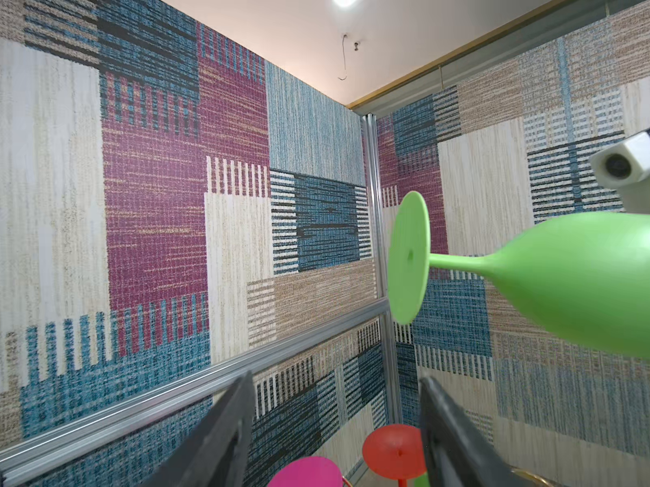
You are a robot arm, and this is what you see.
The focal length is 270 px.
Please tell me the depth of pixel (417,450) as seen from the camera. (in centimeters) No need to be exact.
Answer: approx. 29 cm
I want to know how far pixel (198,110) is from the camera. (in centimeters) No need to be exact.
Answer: approx. 47 cm
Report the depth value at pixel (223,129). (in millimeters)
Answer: approx. 502 mm
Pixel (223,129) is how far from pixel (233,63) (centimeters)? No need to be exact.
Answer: approx. 13 cm
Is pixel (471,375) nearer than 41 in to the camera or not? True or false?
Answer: true
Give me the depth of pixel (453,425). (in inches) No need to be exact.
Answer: approx. 3 in
